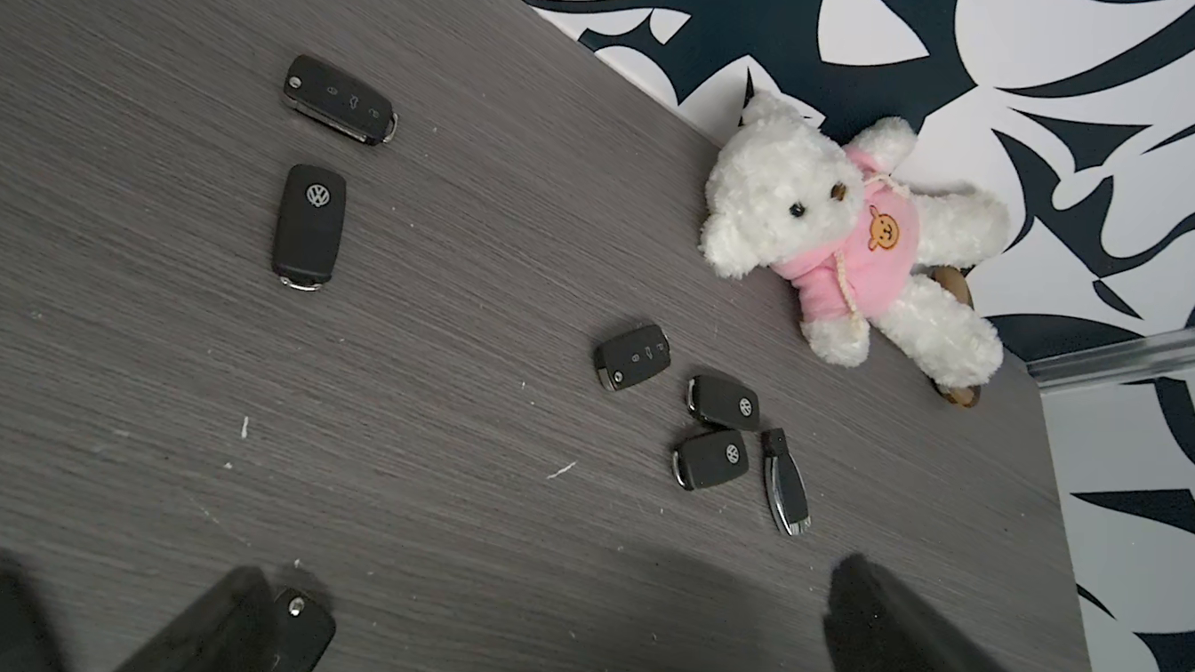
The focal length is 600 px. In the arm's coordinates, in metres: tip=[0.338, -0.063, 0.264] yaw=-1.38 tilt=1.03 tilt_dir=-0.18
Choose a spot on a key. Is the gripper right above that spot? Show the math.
Key: at (300, 628)
Going straight down, the gripper lands at: (274, 589)
Gap right in the image ≈ 0.010 m
Gap up in the image ≈ -0.014 m
Image right, in the arm's axes = (cos(yaw), sin(yaw)) = (cos(-1.38), sin(-1.38)) = (0.190, -0.982)
Image up, in the arm's axes = (-sin(yaw), cos(yaw)) = (0.982, 0.190)
Move = gap right × image right + gap up × image up = 0.010 × (0.190, -0.982) + (-0.014) × (0.982, 0.190) = (-0.012, -0.012) m
Goal = tip + move = (0.338, -0.063) + (-0.012, -0.012) = (0.326, -0.075) m
Distance to move = √((-0.012)² + (-0.012)²) = 0.017 m
Lined up (within 0.02 m)? 0.017 < 0.02, so yes
